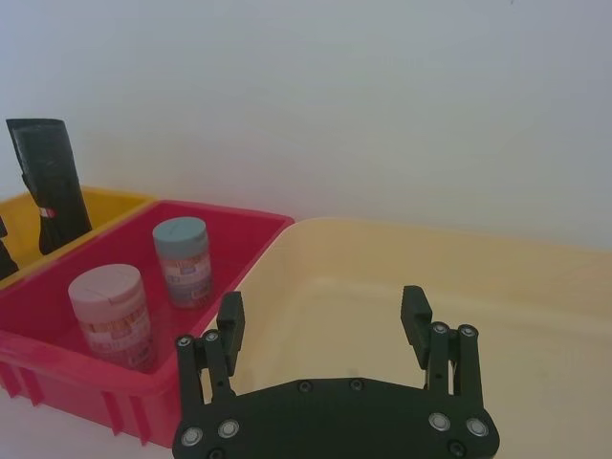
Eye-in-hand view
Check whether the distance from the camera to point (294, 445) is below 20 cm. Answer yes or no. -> yes
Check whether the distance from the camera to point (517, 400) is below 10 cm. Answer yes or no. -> no
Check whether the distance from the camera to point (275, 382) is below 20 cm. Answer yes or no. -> no
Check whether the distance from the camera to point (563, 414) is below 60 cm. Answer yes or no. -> yes
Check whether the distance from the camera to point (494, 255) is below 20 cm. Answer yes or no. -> no
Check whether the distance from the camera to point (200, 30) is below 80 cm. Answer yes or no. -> yes
